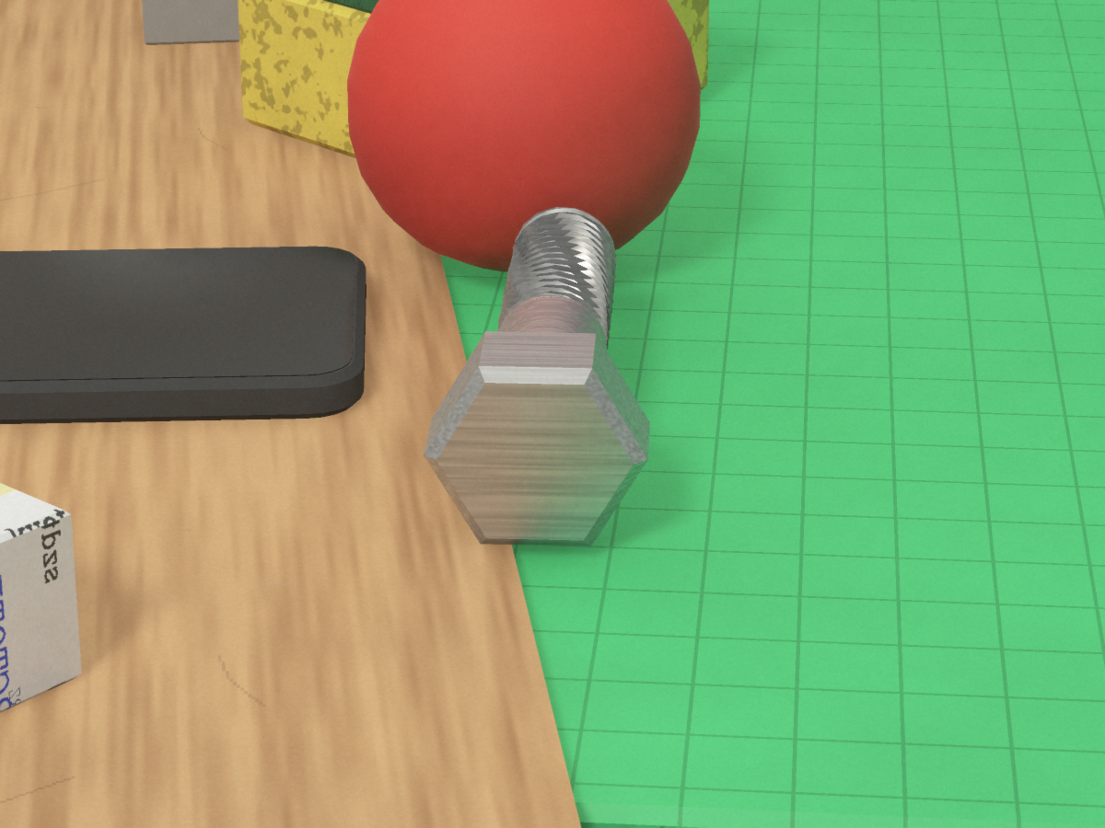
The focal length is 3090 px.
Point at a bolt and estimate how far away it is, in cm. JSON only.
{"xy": [543, 398], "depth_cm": 48.8}
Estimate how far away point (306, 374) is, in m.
0.546
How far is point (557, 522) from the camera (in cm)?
49.7
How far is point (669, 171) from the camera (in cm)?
59.9
